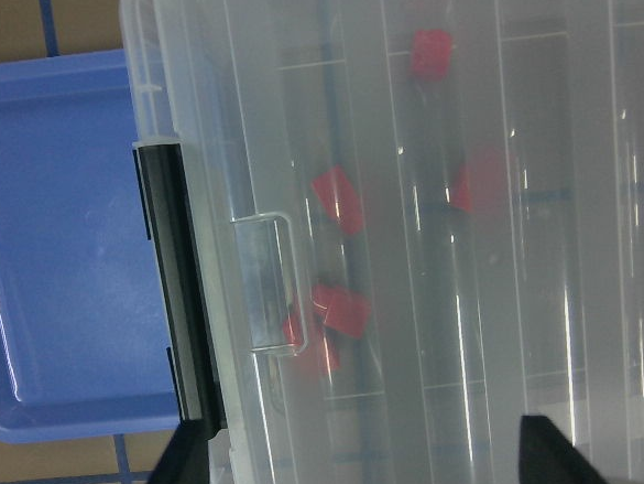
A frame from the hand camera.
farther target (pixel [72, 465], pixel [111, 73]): pixel [72, 465]
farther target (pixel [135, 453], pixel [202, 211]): pixel [135, 453]
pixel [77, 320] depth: 18.8 in
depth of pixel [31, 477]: 19.8 in
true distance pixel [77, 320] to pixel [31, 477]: 6.8 in
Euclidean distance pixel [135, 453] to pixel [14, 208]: 10.2 in
